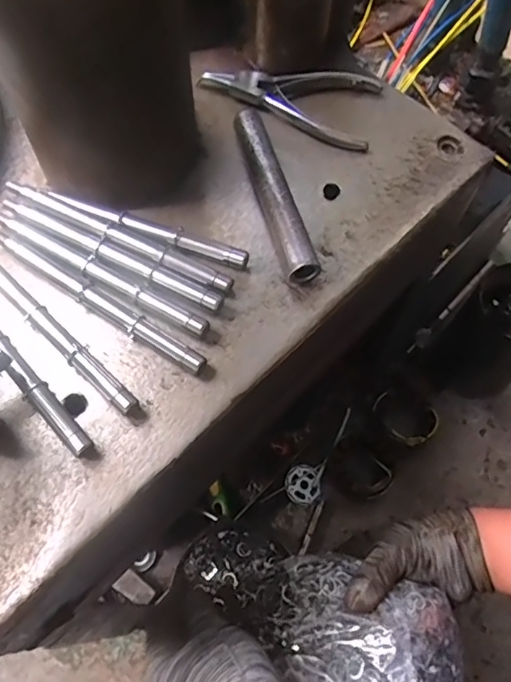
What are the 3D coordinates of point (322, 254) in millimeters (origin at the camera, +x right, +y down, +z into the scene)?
(45, -58, 357)

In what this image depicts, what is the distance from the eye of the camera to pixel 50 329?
0.316 metres

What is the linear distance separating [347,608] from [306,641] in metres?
0.041

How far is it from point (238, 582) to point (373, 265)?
35.5 centimetres

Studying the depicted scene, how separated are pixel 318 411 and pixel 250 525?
7.09 inches

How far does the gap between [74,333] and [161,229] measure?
0.282 ft

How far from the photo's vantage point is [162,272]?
33.0cm

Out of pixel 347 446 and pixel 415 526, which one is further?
pixel 347 446

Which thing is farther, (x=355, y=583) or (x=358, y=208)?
(x=355, y=583)

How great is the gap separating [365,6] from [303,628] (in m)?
0.647

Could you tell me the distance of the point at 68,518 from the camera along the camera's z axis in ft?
0.913

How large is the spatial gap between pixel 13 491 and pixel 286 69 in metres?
0.370

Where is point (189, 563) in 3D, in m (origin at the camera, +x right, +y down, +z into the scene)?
(-0.068, 0.231, 0.553)

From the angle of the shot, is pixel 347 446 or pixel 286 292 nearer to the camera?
pixel 286 292

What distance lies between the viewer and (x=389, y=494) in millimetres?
709

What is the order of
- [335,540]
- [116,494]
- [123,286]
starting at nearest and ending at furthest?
[116,494] → [123,286] → [335,540]

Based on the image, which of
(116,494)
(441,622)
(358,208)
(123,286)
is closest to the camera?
(116,494)

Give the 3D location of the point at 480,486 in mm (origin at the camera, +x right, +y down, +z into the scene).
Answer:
(305, 197, 723)

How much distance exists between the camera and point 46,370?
0.317 meters

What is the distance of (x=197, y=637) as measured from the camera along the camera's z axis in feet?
1.310

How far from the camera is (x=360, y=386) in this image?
76.8 cm

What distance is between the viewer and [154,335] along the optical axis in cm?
31.7

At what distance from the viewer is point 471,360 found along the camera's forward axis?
74.3 cm
